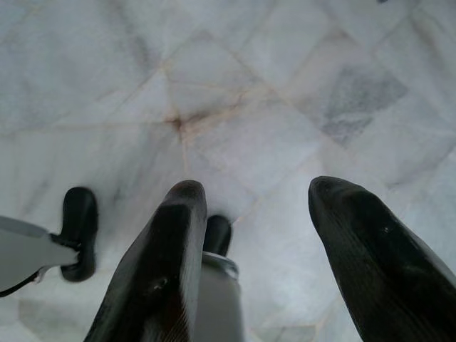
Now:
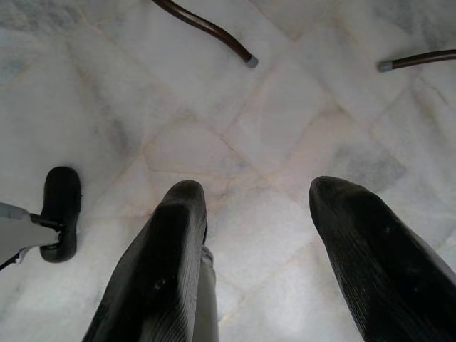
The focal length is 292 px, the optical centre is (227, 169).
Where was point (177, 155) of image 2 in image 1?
[194, 70]
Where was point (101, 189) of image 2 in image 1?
[124, 97]
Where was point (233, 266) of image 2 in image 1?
[246, 171]
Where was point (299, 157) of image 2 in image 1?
[307, 75]
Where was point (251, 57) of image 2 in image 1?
out of view
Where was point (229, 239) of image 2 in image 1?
[242, 145]
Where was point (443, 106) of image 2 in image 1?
[441, 34]
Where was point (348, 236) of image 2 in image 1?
on the gripper
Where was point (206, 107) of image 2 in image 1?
[221, 28]
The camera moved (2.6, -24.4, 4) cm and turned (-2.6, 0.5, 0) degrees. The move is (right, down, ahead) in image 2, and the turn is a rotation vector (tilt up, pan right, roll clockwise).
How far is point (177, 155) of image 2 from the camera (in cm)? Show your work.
Same point in image 1: (194, 70)
Lens distortion: small
With the camera's turn undone = (194, 70) rotated by (2.6, -0.5, 0) degrees = (191, 55)
Disparity in y = 55 - 155 = -100 px
Pixels from centre = 55 - 169 = -114 px
Depth = (focal length × move down - pixels from centre × move ahead) / disparity = (292 × (-24.4) - (-114) × 4) / (-100) = (-7124.8 - (-456)) / (-100) = -6668.8 / (-100) = 66.7 cm
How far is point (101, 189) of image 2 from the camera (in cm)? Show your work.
Same point in image 1: (124, 97)
Lens distortion: small
With the camera's turn undone = (124, 97) rotated by (2.6, -0.5, 0) degrees = (120, 83)
Disparity in y = 83 - 189 = -106 px
Pixels from centre = 83 - 169 = -86 px
Depth = (focal length × move down - pixels from centre × move ahead) / disparity = (292 × (-24.4) - (-86) × 4) / (-106) = (-7124.8 - (-344)) / (-106) = -6780.8 / (-106) = 64.0 cm
